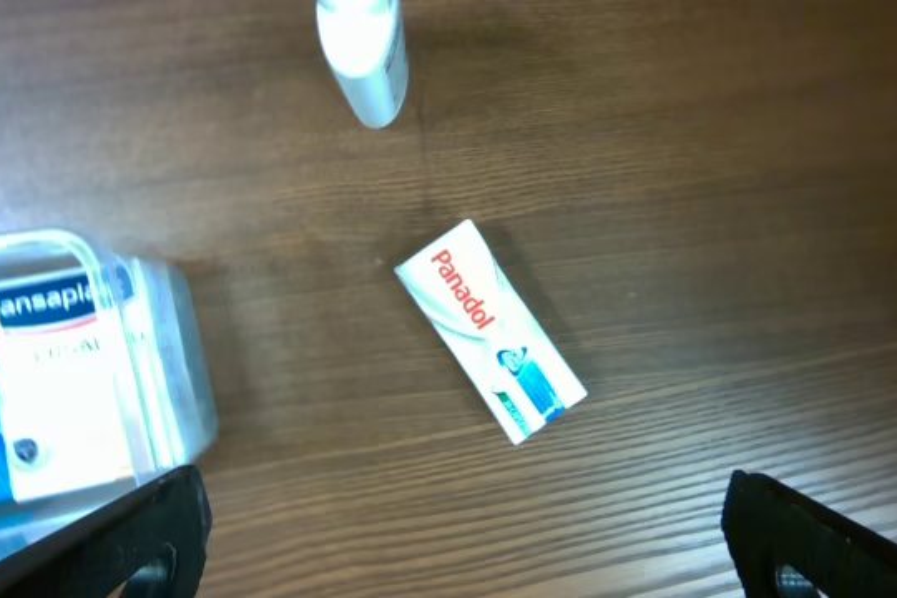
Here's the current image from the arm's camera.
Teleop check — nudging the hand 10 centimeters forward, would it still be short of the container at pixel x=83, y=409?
yep
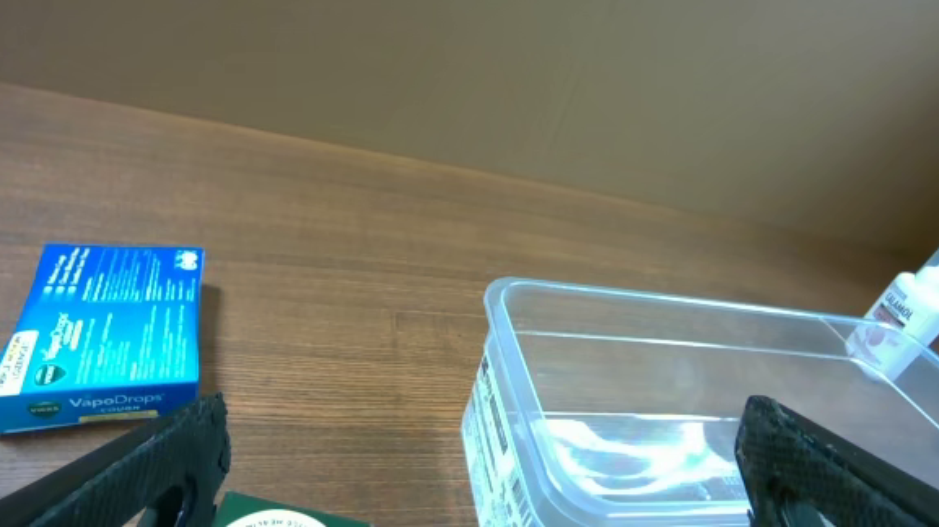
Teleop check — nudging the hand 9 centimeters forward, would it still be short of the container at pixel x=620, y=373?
yep
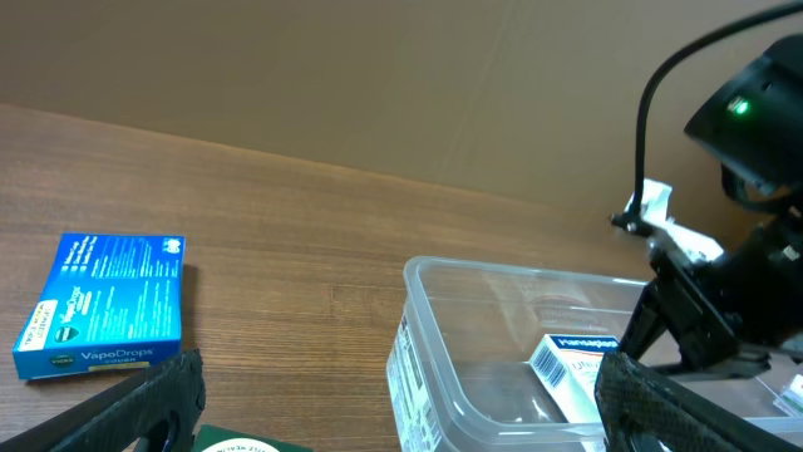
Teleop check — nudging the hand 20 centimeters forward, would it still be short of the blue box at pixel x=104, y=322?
nope
